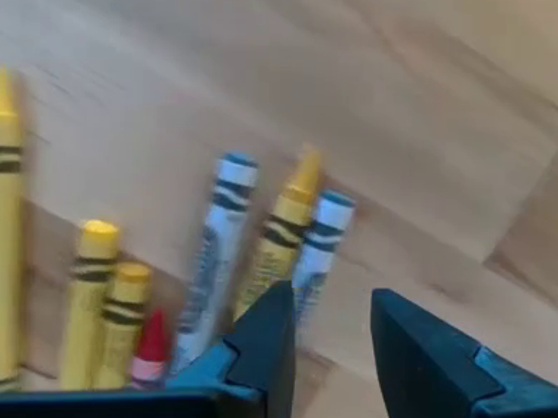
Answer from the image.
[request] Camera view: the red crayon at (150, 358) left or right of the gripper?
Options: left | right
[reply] left
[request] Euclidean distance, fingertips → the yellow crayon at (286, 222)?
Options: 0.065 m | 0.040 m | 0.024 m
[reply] 0.024 m
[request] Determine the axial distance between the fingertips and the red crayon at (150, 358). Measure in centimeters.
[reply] 0.7 cm
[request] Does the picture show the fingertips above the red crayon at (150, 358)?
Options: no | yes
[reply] yes
